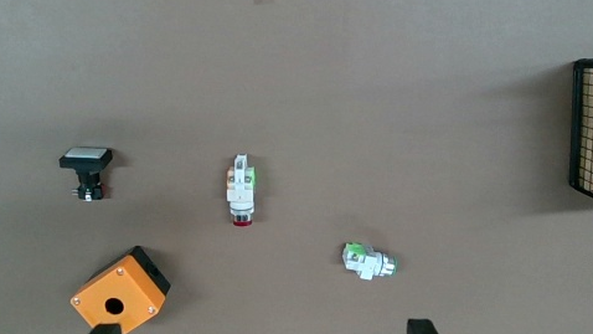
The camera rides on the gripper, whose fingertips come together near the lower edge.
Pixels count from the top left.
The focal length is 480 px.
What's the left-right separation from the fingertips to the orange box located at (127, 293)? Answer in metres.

Should be 0.184 metres to the left.

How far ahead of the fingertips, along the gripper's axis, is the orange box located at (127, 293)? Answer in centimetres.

36.9 centimetres more.

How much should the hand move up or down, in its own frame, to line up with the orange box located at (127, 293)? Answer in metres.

Move the gripper 0.133 metres down.

